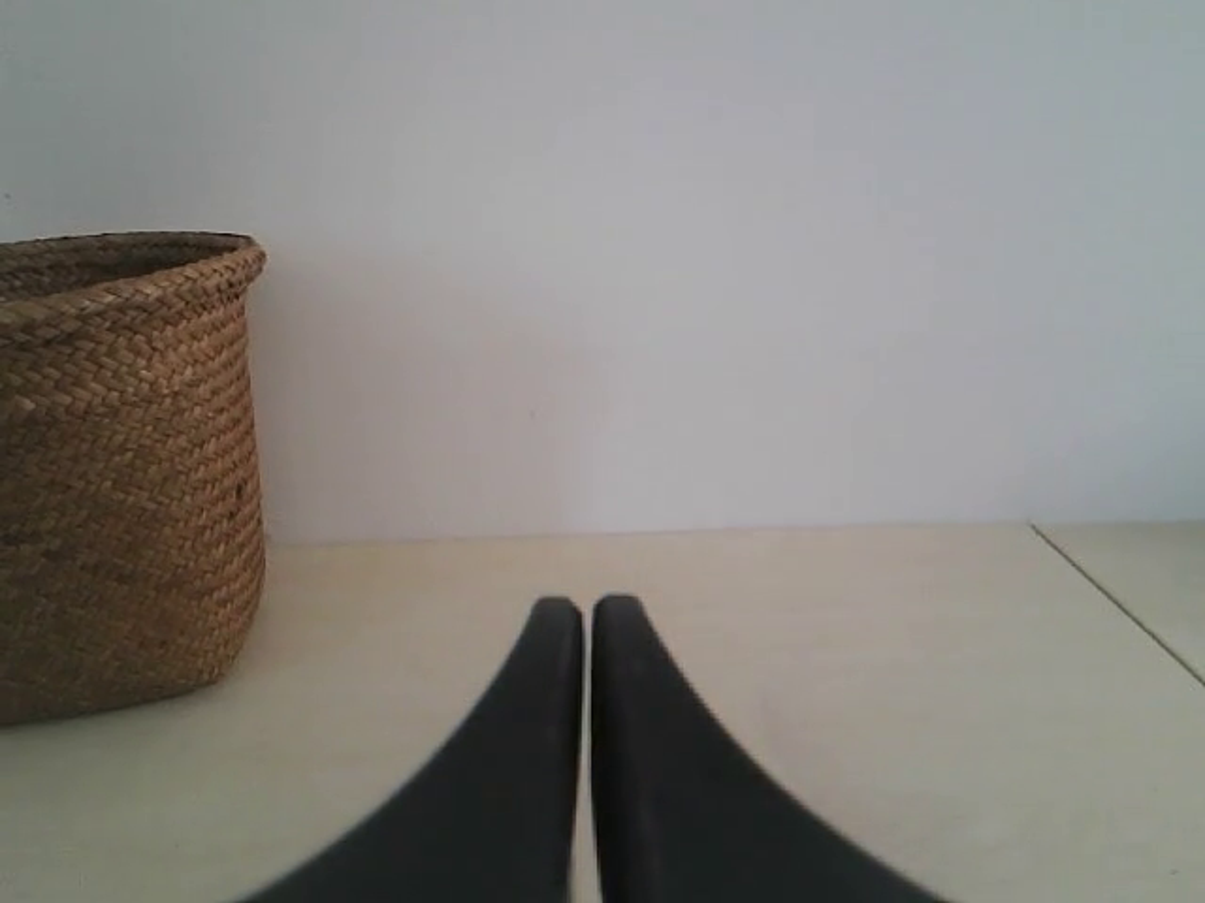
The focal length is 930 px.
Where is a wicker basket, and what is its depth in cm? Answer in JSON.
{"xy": [132, 527], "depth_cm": 47.9}
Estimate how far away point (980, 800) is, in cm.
43.9
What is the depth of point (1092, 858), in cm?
40.4
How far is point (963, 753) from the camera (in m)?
0.47
